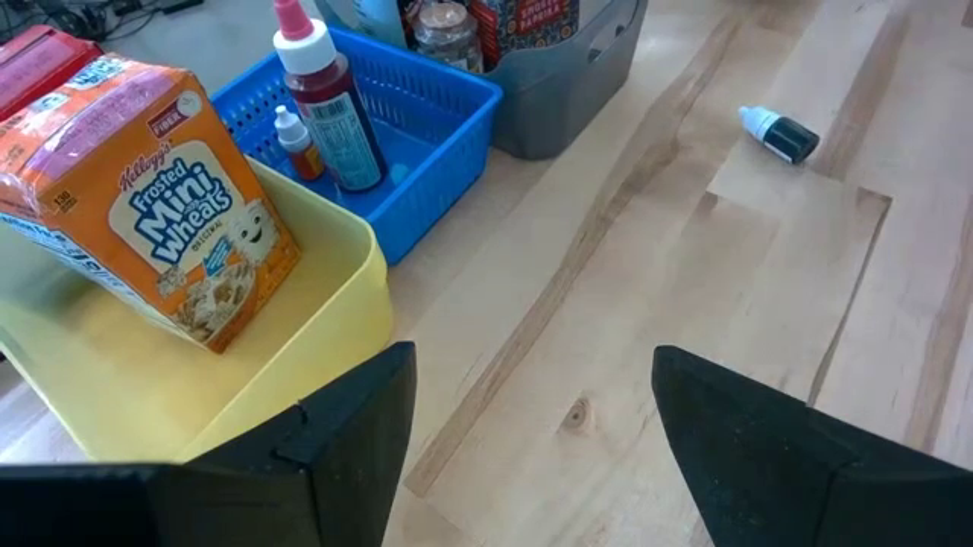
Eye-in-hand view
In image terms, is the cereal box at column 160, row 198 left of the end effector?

yes

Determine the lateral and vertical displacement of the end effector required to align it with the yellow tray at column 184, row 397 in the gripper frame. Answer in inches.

6.5 to the left, then 3.3 down

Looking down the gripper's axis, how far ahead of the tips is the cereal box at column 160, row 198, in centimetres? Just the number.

9.6

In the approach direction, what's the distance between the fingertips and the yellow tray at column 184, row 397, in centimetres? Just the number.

11.2

